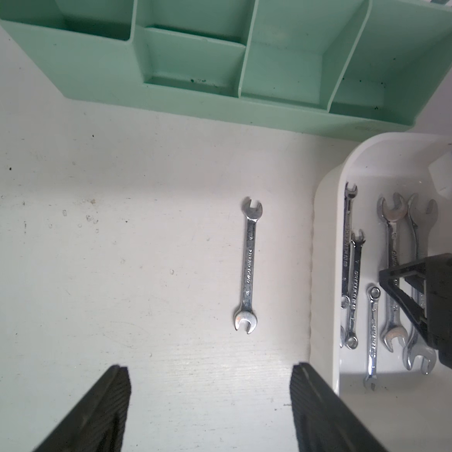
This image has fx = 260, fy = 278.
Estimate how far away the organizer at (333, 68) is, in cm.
21.1
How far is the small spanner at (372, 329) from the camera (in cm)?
25.2
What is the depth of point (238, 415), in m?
0.26
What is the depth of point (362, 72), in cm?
26.5
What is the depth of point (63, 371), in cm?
24.3
